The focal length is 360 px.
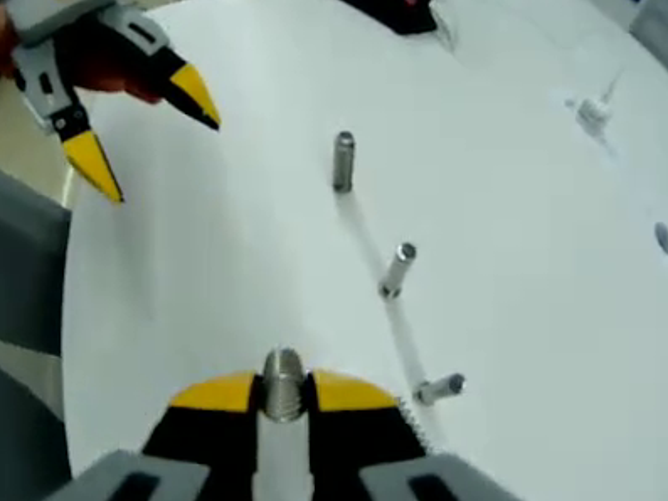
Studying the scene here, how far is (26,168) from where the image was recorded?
130.3cm

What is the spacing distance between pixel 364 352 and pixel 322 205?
0.392 ft

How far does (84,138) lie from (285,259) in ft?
0.526

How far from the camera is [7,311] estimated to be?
0.233m

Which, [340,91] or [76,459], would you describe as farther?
[340,91]

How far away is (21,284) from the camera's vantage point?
23.9 centimetres

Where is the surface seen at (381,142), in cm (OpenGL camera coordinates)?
(4.5, 9.9, -31.5)

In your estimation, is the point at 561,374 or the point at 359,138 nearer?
the point at 561,374

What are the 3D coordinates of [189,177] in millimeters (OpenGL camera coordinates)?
(-129, 64, -292)

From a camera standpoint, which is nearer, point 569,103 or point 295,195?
point 295,195

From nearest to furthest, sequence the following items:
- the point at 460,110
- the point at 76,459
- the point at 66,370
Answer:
the point at 76,459
the point at 66,370
the point at 460,110

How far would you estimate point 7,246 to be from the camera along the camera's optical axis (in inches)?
8.57

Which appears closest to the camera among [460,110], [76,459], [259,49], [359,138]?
[76,459]

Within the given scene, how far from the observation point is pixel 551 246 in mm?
266

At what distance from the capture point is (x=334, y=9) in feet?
1.483

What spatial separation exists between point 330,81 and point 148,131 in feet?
0.679

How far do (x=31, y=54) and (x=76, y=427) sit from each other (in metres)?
0.262

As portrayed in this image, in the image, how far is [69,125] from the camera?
0.493 ft

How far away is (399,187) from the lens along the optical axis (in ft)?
0.954

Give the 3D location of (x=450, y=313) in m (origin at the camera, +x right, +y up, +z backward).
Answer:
(0.083, -0.046, -0.241)

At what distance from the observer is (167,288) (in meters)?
0.242

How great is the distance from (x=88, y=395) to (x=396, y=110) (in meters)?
0.377

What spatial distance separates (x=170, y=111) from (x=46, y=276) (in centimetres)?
22.3
